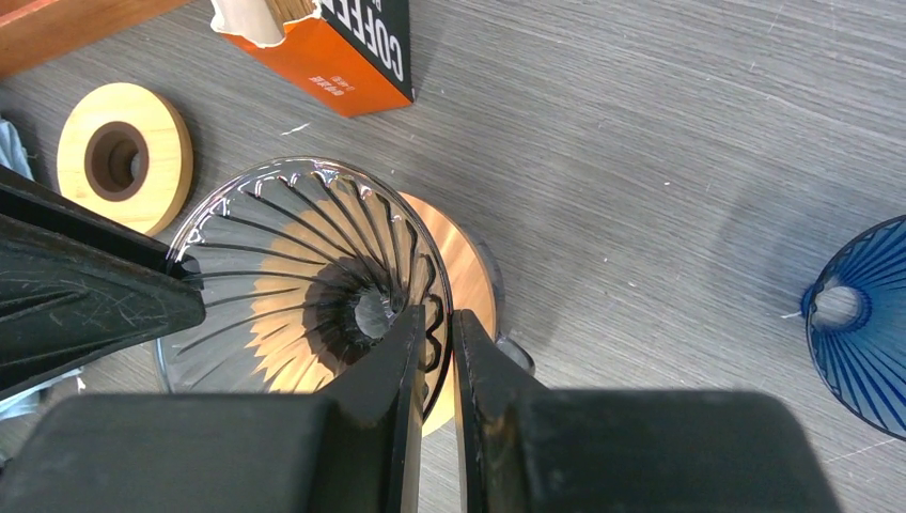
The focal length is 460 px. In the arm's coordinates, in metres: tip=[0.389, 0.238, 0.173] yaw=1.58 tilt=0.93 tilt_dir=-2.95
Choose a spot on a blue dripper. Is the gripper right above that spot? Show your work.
Blue dripper: pixel (860, 341)
Going straight down, the gripper lands at: (438, 318)
Gap right in the image ≈ 0.191 m
Gap up in the image ≈ -0.021 m
Image right, in the arm's axes = (cos(yaw), sin(yaw)) = (cos(1.58), sin(1.58)) = (-0.009, 1.000)
Image up, in the arm's axes = (-sin(yaw), cos(yaw)) = (-1.000, -0.009)
Move = gap right × image right + gap up × image up = 0.191 × (-0.009, 1.000) + (-0.021) × (-1.000, -0.009) = (0.019, 0.191) m
Target = tip + move = (0.389, 0.238) + (0.019, 0.191) = (0.408, 0.429) m
Distance to move = √(0.019² + 0.191²) = 0.192 m
Lined up (within 0.02 m)? 0.192 ≥ 0.02, so no
